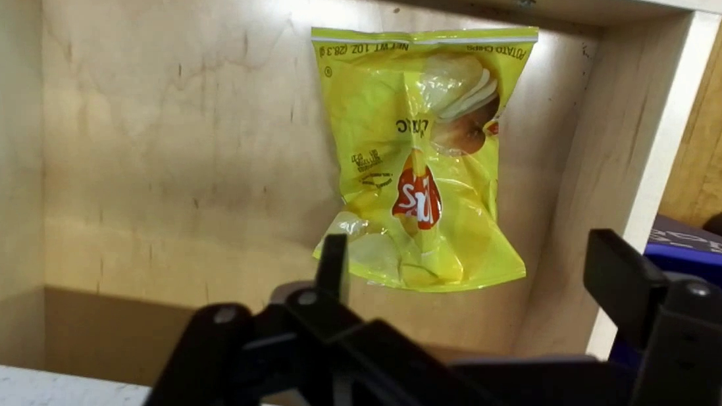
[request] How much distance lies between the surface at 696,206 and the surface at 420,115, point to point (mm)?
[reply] Looks like 1035 millimeters.
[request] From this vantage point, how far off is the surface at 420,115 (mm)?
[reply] Close to 255 millimeters.
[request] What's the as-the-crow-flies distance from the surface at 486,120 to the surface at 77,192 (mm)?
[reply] 268 millimeters or so.
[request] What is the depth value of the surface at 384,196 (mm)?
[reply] Depth: 281 millimeters.
